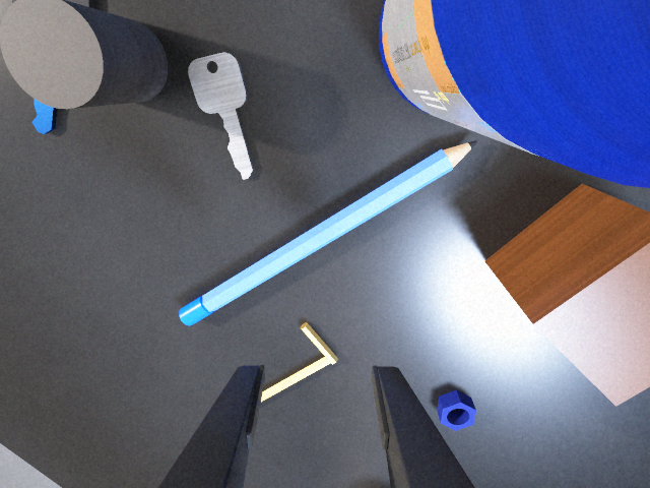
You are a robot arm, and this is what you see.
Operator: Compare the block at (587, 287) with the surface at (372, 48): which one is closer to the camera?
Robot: block at (587, 287)
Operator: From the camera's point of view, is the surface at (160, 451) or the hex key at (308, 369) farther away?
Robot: surface at (160, 451)
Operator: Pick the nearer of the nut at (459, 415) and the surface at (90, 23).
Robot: surface at (90, 23)
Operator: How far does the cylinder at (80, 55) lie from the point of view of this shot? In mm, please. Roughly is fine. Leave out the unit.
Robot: 105
